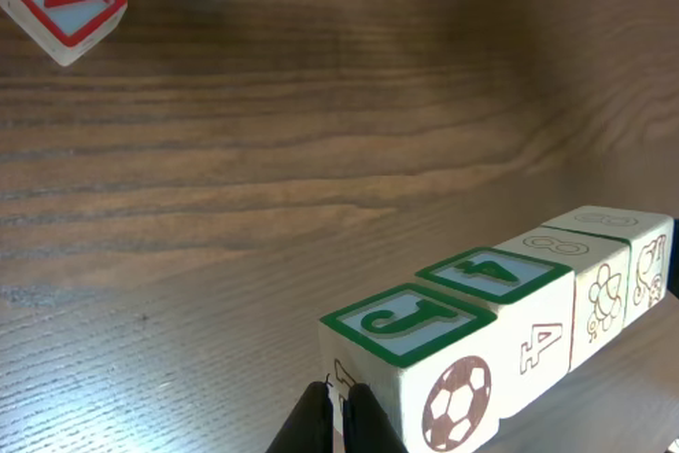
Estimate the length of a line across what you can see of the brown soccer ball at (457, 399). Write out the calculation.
Actual span ≈ 2.1 cm
Edge pixels: (433, 449), (479, 357)
Span in pixels = √((479 - 433)² + (449 - 357)²) = 103 px
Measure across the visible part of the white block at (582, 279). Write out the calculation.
Actual span ≈ 3.7 cm
Edge pixels: (552, 229), (617, 336)
Span in pixels = √((617 - 552)² + (336 - 229)²) = 125 px
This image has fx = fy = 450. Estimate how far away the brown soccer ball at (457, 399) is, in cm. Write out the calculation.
Depth = focal length × actual span / span in pixels = 450 × 2.1 / 103 = 9.2 cm
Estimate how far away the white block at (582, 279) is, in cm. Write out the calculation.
Depth = focal length × actual span / span in pixels = 450 × 3.7 / 125 = 13.3 cm
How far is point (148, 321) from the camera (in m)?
0.211
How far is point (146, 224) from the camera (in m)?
0.206
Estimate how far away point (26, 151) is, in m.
0.177
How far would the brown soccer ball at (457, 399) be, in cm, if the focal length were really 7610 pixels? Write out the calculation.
Depth = focal length × actual span / span in pixels = 7610 × 2.1 / 103 = 155.2 cm
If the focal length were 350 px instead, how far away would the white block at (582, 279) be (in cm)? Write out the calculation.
Depth = focal length × actual span / span in pixels = 350 × 3.7 / 125 = 10.4 cm
